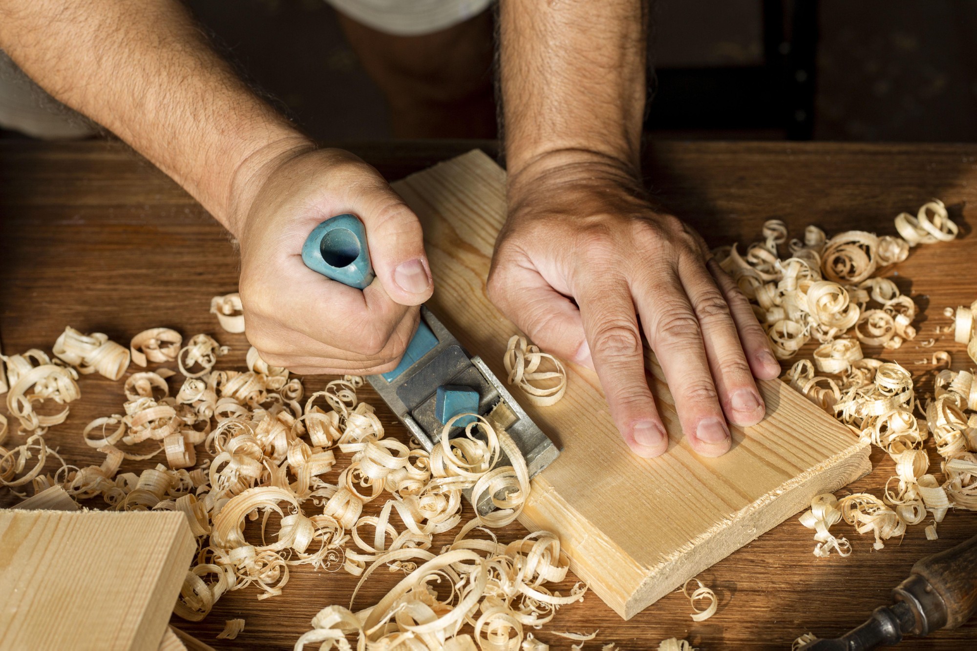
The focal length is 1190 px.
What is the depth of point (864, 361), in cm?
67.3
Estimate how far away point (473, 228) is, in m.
0.742
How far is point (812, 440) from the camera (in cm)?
60.9
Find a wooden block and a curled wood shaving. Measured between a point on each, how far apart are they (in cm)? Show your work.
Wooden block: at (597, 467), depth: about 60.5 cm
Curled wood shaving: at (92, 353), depth: about 69.9 cm
Gap across the image: about 29.5 cm
Depth gap = 69.9 - 60.5 = 9.4 cm
Total distance = sqrt(gap across the image^2 + depth gap^2) = sqrt(29.5^2 + 9.4^2) = 31.0 cm
